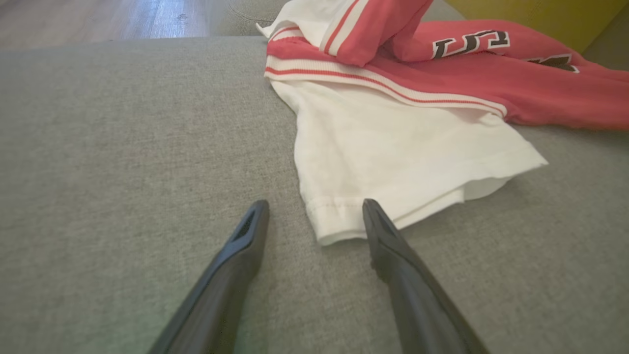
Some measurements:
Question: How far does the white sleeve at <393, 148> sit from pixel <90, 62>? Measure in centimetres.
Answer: 21.7 cm

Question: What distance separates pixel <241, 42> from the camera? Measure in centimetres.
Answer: 20.0 cm

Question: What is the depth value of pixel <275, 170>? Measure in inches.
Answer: 4.6 in

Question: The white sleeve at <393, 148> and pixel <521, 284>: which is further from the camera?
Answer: the white sleeve at <393, 148>

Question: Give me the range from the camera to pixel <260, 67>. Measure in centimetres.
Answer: 17.6 cm

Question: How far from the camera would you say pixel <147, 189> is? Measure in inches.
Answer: 4.0 in

